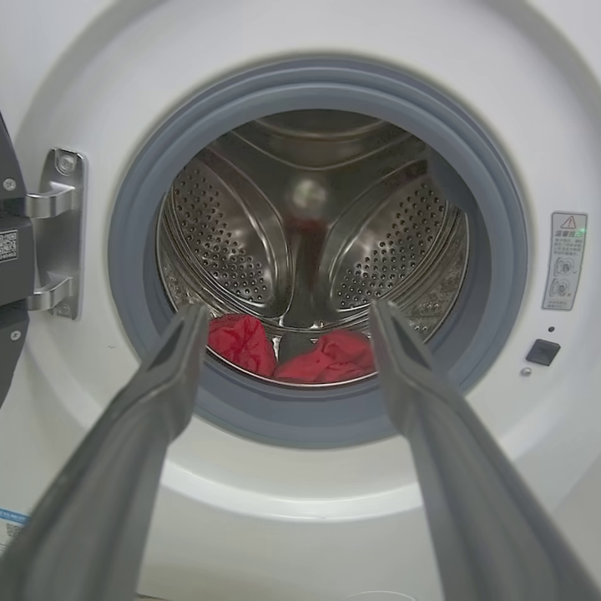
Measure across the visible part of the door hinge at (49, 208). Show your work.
True size: about 12.2 cm
Edge pixels: (44, 310), (52, 149)
Size in the image = sqrt((52 - 44)^2 + (310 - 149)^2) = 161 px
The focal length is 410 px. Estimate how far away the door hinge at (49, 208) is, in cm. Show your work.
Distance = focal length * true size / size in the image = 410 * 12.2 / 161 = 31.1 cm
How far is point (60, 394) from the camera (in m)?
0.38
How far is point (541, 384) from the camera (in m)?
0.37
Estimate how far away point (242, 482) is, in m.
0.43
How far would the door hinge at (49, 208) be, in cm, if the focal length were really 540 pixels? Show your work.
Distance = focal length * true size / size in the image = 540 * 12.2 / 161 = 40.9 cm
